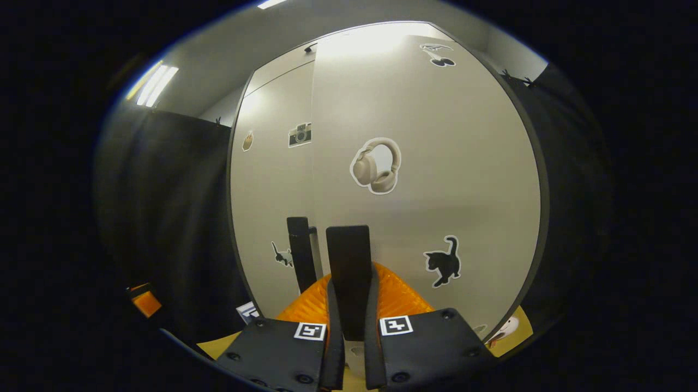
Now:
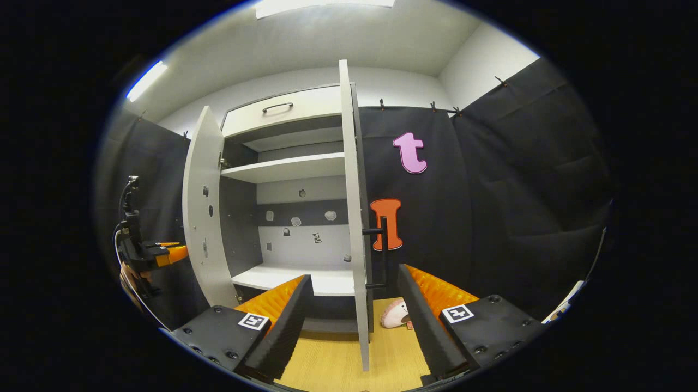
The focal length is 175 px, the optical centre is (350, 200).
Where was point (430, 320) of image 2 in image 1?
on the gripper
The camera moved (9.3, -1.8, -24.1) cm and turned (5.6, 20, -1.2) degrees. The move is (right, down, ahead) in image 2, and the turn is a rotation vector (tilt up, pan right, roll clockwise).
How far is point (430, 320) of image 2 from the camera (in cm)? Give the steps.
Match in image 1: it moves with the camera, so can't triangulate
Depth ≈ 6.3 cm
